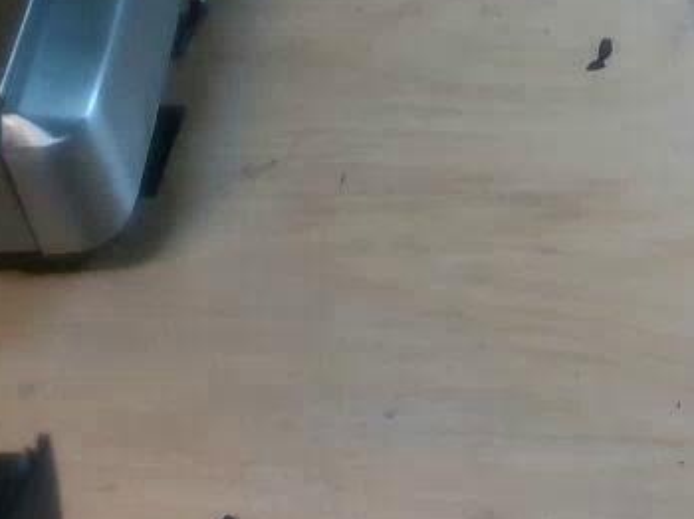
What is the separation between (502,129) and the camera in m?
0.359

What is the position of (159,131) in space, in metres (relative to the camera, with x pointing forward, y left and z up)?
(0.393, 0.060, 0.041)

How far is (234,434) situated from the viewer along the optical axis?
323mm

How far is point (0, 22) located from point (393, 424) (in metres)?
0.156

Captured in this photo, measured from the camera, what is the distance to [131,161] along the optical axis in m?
0.347

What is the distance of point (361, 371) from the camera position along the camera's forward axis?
0.324 m

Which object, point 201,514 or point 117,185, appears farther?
point 117,185

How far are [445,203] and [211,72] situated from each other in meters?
0.101

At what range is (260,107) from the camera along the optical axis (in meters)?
0.389

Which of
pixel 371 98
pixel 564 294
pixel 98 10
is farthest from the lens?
pixel 371 98

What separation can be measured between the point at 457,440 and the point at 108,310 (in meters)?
0.115

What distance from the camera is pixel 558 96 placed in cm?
36.1

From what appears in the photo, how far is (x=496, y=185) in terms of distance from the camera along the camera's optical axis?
1.141 feet

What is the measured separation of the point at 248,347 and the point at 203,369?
14 mm

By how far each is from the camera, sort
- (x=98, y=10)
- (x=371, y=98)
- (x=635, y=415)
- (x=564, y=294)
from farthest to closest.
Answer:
(x=371, y=98)
(x=98, y=10)
(x=564, y=294)
(x=635, y=415)

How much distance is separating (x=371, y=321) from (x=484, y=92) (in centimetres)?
8.5

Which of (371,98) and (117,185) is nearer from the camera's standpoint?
(117,185)

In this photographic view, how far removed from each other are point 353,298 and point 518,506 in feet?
0.258

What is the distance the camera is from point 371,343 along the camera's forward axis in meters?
0.328

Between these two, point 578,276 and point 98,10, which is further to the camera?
point 98,10

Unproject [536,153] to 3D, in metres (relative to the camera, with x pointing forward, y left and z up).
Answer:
(0.351, -0.055, 0.031)

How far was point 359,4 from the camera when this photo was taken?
1.327 feet

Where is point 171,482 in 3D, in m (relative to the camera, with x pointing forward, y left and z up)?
(0.320, 0.046, -0.058)
